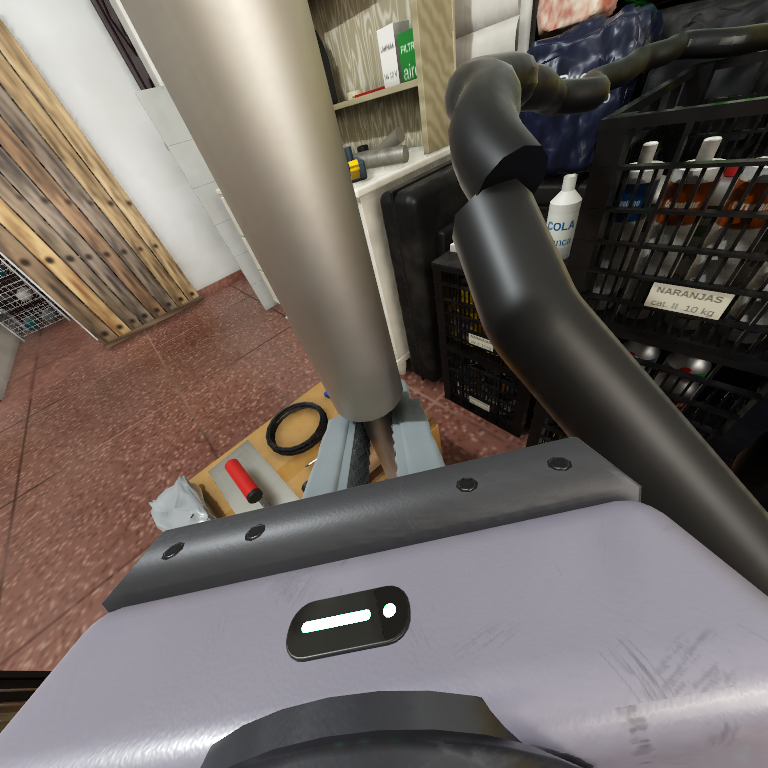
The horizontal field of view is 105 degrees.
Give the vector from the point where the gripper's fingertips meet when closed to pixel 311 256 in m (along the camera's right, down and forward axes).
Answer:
(-0.016, -0.045, -0.109)

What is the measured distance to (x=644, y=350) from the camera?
23.39 inches

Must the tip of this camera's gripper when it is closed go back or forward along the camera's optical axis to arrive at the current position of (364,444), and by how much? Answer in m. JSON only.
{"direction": "back", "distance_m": 0.041}

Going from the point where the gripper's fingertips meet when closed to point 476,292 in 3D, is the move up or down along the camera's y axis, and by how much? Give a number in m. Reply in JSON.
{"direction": "up", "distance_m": 0.054}

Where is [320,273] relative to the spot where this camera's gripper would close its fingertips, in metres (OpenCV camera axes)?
(-0.014, -0.042, -0.106)

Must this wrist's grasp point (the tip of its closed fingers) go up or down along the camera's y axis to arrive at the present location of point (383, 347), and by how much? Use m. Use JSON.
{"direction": "up", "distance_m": 0.025}

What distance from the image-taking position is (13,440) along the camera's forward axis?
5.592ft

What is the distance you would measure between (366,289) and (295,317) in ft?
0.079

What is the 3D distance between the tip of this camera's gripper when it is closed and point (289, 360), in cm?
159.3

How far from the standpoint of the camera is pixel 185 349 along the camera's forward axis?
2040mm

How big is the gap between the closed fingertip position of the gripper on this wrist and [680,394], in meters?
0.605

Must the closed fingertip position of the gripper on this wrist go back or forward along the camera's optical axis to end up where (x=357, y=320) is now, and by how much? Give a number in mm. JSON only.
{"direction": "back", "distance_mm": 92}

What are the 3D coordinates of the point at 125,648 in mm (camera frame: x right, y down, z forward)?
(-43, 44, 49)

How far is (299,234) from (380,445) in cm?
11.2

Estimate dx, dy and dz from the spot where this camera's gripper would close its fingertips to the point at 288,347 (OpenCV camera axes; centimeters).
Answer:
(-57.9, -23.4, 159.0)

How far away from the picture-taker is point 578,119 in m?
0.744

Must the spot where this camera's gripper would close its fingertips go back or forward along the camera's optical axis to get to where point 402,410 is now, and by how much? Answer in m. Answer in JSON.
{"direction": "back", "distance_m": 0.051}

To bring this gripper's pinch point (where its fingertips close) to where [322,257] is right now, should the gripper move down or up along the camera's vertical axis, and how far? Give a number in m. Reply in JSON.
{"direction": "up", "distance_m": 0.045}

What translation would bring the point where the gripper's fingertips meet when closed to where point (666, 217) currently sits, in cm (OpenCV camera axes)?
(37.7, -23.2, 20.0)

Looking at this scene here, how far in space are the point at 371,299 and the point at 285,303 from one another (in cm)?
2.7
